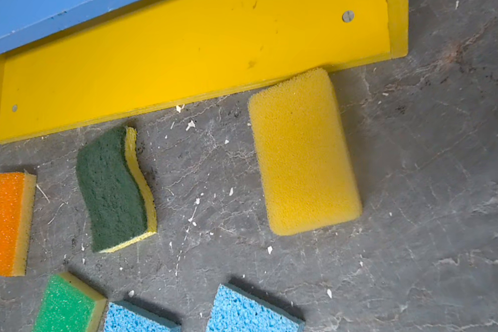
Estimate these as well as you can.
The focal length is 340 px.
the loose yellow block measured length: 11.3 cm.
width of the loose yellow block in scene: 7.0 cm.
